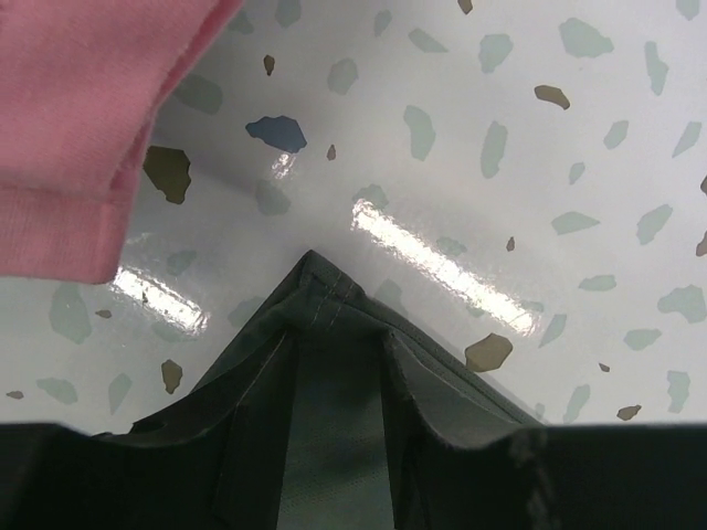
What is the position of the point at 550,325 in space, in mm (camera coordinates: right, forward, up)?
(72, 163, -22)

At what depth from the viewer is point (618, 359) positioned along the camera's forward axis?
16.9 centimetres

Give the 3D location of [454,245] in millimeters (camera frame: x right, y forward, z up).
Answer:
(34, 155, 8)

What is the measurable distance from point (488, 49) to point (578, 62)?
33mm

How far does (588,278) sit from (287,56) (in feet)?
0.440

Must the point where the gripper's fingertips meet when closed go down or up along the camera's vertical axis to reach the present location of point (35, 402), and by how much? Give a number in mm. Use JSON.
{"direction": "down", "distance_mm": 22}

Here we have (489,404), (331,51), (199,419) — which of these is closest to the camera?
(199,419)

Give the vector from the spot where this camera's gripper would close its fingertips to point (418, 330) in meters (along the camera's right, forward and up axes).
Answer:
(0.029, 0.010, 0.002)

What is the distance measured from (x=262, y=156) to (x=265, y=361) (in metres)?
0.071

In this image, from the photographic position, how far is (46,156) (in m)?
0.059

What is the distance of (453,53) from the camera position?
5.71 inches

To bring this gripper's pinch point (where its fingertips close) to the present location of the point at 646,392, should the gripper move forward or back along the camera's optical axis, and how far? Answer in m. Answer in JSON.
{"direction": "forward", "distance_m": 0.024}

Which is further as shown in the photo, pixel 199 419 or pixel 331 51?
pixel 331 51

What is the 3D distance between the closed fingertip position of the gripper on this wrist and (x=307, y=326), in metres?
0.012

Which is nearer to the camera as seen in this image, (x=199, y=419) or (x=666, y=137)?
(x=199, y=419)

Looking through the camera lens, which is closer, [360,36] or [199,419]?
[199,419]

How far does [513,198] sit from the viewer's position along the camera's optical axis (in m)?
0.155

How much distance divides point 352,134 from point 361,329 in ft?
0.224

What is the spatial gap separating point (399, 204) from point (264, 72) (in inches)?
2.45

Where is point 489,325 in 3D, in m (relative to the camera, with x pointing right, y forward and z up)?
(0.048, 0.161, -0.021)

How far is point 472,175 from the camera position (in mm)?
152

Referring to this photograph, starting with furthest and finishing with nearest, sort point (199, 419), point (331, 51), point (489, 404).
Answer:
point (489, 404), point (331, 51), point (199, 419)

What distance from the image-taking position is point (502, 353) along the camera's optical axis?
6.42 inches

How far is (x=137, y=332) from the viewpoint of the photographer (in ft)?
0.485

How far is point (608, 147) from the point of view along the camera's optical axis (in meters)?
0.155

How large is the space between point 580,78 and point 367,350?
0.123 meters

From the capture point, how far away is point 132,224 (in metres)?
0.142
